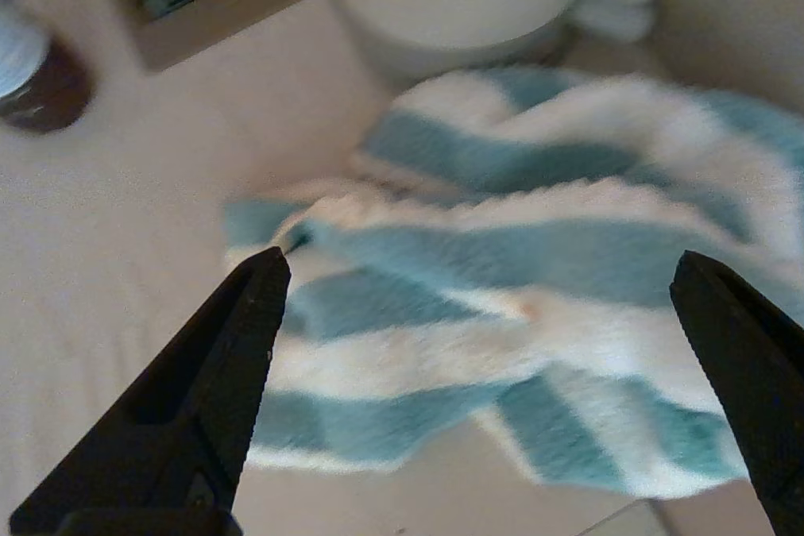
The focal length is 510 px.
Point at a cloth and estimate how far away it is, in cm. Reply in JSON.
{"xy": [537, 261], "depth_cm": 19.8}
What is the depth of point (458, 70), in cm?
26.4
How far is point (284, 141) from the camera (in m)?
0.310
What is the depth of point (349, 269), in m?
0.232
